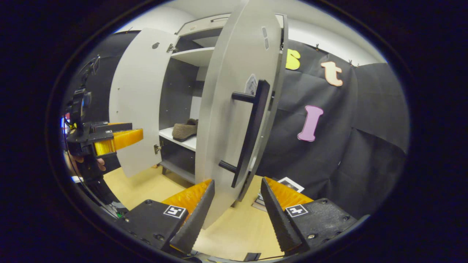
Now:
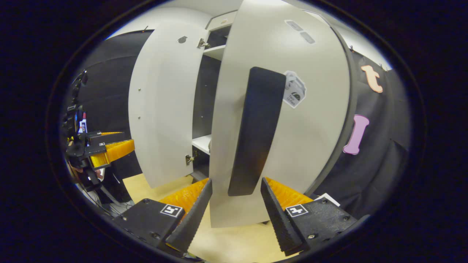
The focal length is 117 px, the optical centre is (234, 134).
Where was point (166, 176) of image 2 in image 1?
[139, 164]
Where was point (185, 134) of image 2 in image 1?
[153, 126]
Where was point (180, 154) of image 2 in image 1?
[150, 144]
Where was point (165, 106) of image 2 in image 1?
[137, 102]
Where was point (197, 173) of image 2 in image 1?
[166, 162]
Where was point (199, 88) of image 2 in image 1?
[165, 86]
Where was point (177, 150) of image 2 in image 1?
[147, 140]
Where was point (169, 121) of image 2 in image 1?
[140, 115]
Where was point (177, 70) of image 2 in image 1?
[149, 71]
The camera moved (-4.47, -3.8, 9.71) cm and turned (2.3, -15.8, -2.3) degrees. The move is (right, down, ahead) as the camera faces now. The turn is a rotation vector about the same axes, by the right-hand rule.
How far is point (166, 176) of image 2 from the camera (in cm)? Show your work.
In image 1: (139, 164)
Lens distortion: too large to triangulate
Estimated depth ≈ 42.7 cm
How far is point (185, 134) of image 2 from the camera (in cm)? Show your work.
In image 1: (153, 126)
Lens distortion: too large to triangulate
Estimated depth ≈ 46.1 cm
